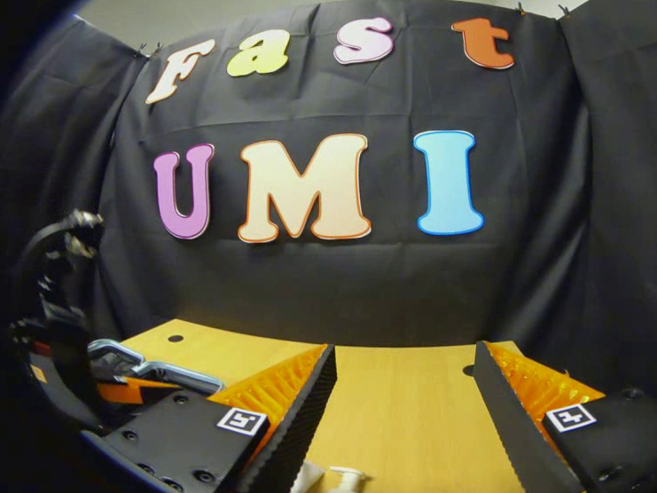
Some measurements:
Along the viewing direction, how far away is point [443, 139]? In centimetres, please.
64.8 cm.

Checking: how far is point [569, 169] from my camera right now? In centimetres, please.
54.5 cm.

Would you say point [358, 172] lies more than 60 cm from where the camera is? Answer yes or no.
Yes.

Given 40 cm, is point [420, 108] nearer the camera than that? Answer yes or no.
No.

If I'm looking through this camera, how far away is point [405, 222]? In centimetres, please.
69.4 cm.

